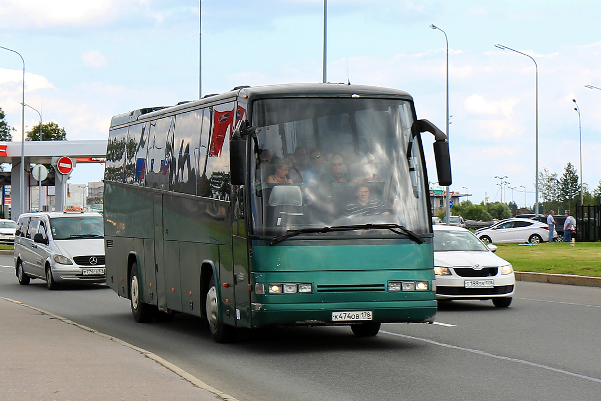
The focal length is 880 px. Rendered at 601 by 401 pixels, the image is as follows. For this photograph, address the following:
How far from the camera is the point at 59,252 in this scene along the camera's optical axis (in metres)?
20.6

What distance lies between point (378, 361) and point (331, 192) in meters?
1.95

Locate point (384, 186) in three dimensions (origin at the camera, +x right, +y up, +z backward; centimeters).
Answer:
(97, 16, -1016)

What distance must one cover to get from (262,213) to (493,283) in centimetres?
683

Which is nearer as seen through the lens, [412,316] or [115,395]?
[115,395]

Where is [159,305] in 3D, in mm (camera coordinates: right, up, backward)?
(-2136, -1586, -13288)

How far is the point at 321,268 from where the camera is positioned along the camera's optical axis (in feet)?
32.6

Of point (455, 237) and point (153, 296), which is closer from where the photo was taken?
point (153, 296)

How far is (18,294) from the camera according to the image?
19.7 meters

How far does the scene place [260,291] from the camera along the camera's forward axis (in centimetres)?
983

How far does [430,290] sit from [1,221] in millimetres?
41973

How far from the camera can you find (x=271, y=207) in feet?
32.6

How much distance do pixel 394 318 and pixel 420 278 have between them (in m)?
0.55

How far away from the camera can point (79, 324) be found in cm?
1284

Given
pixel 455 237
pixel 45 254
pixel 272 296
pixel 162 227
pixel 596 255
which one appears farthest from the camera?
pixel 596 255

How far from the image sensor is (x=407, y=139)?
10423 millimetres

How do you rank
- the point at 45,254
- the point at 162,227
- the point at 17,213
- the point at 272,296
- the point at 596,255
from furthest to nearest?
the point at 17,213 > the point at 596,255 > the point at 45,254 > the point at 162,227 > the point at 272,296

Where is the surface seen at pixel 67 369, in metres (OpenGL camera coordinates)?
(-2.21, -1.60, -8.30)

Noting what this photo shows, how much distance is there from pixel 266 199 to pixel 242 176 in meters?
0.38

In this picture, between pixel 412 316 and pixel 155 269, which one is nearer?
pixel 412 316

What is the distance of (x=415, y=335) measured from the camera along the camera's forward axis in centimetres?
1197

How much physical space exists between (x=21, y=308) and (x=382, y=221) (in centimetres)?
767

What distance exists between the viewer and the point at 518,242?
45901 mm
